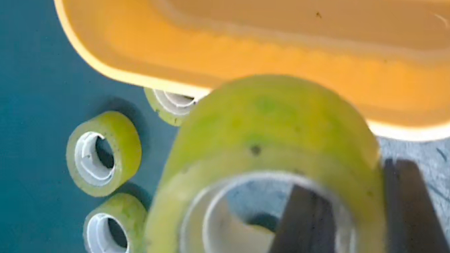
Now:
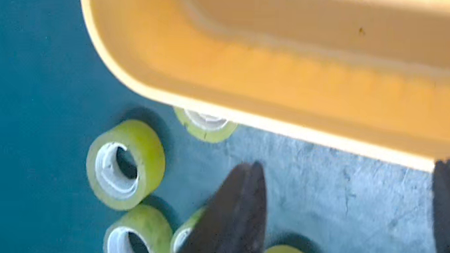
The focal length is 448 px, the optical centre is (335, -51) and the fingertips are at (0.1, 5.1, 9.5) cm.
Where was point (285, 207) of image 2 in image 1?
[254, 187]
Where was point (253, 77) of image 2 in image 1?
[218, 59]
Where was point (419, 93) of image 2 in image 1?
[368, 68]
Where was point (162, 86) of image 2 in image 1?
[131, 69]
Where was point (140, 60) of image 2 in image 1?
[110, 47]
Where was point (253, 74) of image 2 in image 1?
[218, 57]
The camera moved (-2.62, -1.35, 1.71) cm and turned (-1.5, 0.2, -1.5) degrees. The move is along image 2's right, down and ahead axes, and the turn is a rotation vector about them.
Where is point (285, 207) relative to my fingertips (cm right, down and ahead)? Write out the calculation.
Match in image 1: (254, 187)
Lens distortion: small
Corrected for the turn = (254, 187) rotated by (1.5, -0.2, 1.5) degrees = (248, 170)
Disparity in x = 248 - 285 = -37 px
Pixels from centre = 248 - 335 = -87 px
Depth = (focal length * move right - pixels from centre * move ahead) / disparity = (448 * (-2.62) - (-87) * 1.71) / (-37) = (-1173.76 - (-148.77)) / (-37) = -1024.99 / (-37) = 27.7 cm
Right of the camera ~ -3.1 cm
Down from the camera ~ 14.9 cm
Offset = (right, down, depth) - fingertips = (-3.1, 14.9, 27.7) - (0.1, 5.1, 9.5) = (-3.2, 9.8, 18.2) cm
Between the fingers? no
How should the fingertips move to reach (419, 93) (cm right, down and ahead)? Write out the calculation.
Match in image 1: (368, 68)
Lens distortion: small
Corrected for the turn = (368, 68) rotated by (1.5, -0.2, 1.5) degrees = (363, 56)
Disparity in x = 363 - 419 = -56 px
Pixels from centre = 363 - 335 = 28 px
Depth = (focal length * move right - pixels from centre * move ahead) / disparity = (448 * (-2.62) - 28 * 1.71) / (-56) = (-1173.76 - 47.88) / (-56) = -1221.64 / (-56) = 21.8 cm
Right of the camera ~ 4.1 cm
Down from the camera ~ 6.5 cm
Offset = (right, down, depth) - fingertips = (4.1, 6.5, 21.8) - (0.1, 5.1, 9.5) = (4.0, 1.4, 12.3) cm
Between the fingers? no
